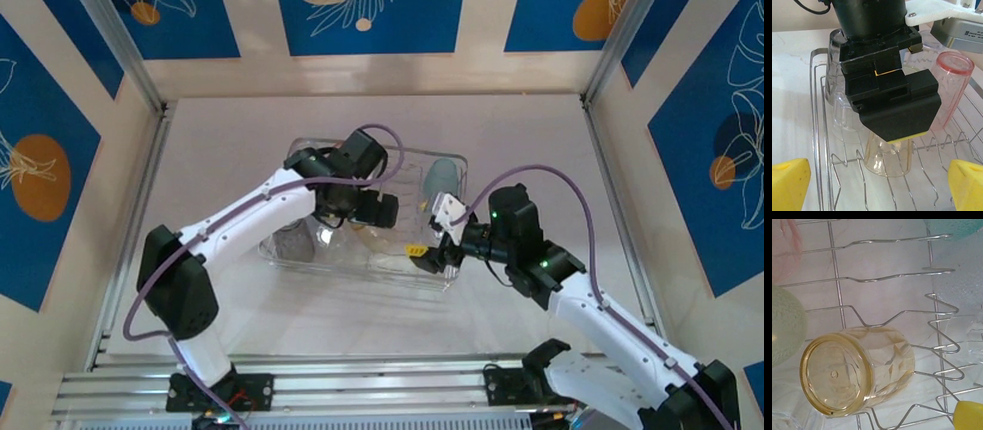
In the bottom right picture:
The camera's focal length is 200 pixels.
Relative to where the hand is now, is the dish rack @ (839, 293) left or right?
Left.
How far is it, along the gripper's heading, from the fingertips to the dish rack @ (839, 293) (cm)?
16.3cm in the pointing direction.
